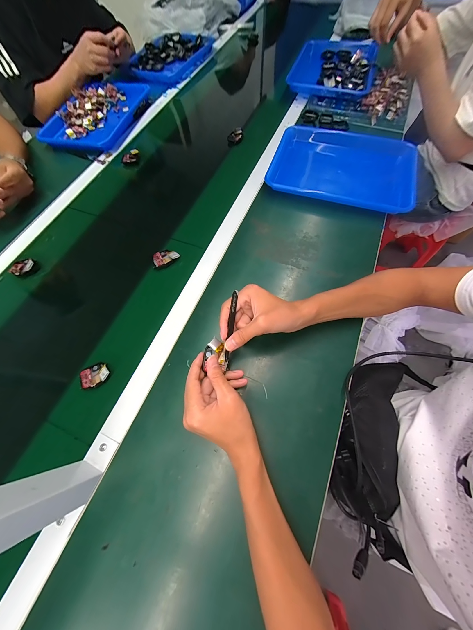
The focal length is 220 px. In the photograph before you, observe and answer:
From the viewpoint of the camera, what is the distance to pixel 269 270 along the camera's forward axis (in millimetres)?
447

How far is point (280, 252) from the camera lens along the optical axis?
46.3 cm

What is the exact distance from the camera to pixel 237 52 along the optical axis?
105.0cm

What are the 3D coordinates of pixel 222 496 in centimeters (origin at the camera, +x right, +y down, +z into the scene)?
(-2.0, 25.4, 30.4)

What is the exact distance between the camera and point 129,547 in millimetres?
287

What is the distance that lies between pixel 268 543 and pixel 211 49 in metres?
1.424

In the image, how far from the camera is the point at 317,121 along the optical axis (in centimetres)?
64.2

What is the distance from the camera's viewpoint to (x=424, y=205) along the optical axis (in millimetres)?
747

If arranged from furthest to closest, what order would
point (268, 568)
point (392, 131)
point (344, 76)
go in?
1. point (344, 76)
2. point (392, 131)
3. point (268, 568)

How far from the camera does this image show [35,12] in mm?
677

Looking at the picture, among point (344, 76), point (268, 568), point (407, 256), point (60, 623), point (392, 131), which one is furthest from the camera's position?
point (407, 256)

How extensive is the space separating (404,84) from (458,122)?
27.5cm

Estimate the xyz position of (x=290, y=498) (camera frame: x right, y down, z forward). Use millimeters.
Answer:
(73, 247, 292)

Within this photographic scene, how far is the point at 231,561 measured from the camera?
279mm

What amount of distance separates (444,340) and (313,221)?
3.383ft

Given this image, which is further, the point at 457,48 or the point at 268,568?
the point at 457,48

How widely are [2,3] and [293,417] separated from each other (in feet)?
4.284

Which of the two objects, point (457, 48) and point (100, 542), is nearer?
point (100, 542)

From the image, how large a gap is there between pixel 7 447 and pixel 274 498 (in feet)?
2.295

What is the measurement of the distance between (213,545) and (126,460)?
0.538ft

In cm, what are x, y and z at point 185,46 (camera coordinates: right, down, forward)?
(-19.7, -103.3, 83.3)

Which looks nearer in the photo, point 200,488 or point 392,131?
point 200,488

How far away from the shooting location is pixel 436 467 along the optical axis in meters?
0.293
